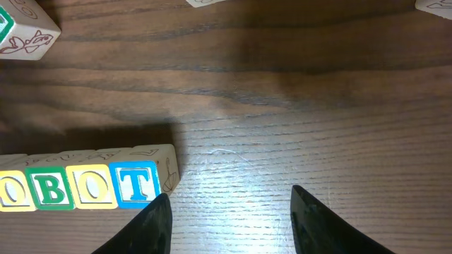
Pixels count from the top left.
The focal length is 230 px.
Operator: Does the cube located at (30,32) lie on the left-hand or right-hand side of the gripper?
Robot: left
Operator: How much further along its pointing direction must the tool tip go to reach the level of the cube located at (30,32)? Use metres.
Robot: 0.071 m
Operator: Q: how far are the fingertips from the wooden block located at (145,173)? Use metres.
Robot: 0.058 m
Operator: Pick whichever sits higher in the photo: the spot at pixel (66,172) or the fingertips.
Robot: the spot at pixel (66,172)
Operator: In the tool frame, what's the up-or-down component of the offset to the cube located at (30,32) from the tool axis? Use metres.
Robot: up by 0.066 m
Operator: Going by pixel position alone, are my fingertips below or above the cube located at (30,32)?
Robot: below
